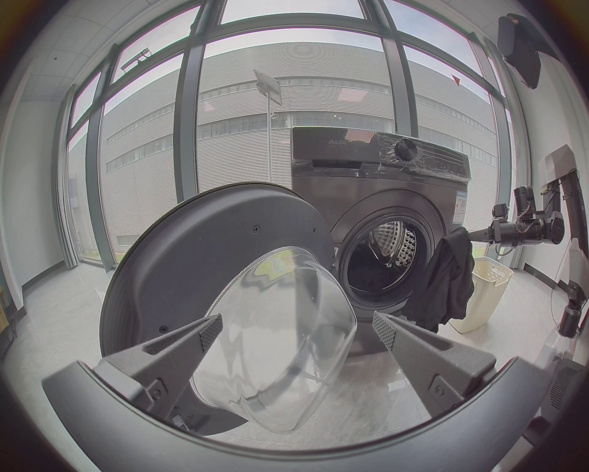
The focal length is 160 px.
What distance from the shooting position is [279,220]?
198mm

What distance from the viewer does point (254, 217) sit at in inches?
6.48

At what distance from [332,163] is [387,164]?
143 millimetres

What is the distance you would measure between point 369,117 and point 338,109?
213 millimetres

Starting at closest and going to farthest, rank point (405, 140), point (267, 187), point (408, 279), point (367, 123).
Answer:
point (267, 187)
point (405, 140)
point (408, 279)
point (367, 123)

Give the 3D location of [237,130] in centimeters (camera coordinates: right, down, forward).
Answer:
(-36.6, -67.8, 87.9)

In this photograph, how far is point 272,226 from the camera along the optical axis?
189mm

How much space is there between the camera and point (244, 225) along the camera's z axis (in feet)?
0.513

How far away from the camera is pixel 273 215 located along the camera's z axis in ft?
0.614

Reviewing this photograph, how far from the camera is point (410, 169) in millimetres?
340

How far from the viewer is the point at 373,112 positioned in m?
0.803

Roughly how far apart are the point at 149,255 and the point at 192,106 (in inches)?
51.52

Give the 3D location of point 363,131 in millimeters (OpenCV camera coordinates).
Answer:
(171, -256, 330)

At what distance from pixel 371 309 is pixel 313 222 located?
41.4cm

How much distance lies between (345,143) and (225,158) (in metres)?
0.865

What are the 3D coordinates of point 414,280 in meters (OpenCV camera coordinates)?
(0.419, 0.156, 0.466)

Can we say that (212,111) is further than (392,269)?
Yes

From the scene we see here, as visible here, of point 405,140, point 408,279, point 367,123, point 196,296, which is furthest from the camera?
point 367,123

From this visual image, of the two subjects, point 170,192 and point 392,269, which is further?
point 170,192

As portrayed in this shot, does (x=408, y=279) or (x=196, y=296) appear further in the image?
(x=408, y=279)

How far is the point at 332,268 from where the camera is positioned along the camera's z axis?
1.240 feet

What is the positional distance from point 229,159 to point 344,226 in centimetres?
88.6

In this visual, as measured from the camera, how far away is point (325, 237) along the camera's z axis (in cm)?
31.3
